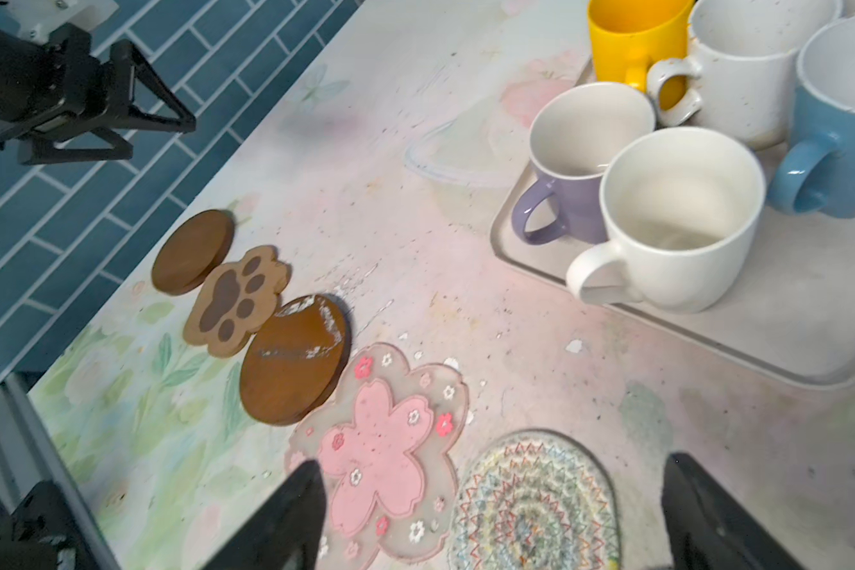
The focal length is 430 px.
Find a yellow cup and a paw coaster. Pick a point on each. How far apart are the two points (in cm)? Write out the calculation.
Yellow cup: at (642, 2), depth ~ 36.4 cm
Paw coaster: at (240, 294), depth ~ 46.2 cm
Difference across the image ~ 46.3 cm
Depth difference = 46.2 - 36.4 = 9.8 cm
Distance = sqrt(difference across the image**2 + depth difference**2) = sqrt(46.3**2 + 9.8**2) = 47.3 cm
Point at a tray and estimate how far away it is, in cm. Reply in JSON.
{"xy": [796, 323], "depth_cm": 27.7}
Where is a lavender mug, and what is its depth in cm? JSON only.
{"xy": [582, 128], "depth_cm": 34.5}
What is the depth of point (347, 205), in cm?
48.7
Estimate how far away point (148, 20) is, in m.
0.566
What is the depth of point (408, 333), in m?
0.373
